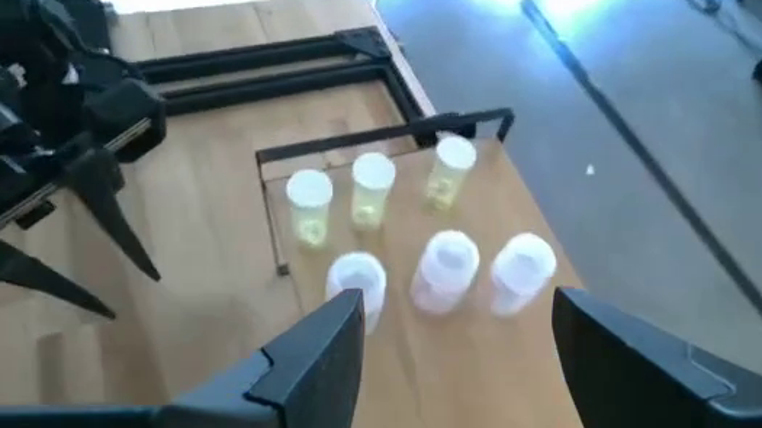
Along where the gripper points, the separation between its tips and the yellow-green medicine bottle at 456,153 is 0.211 m.
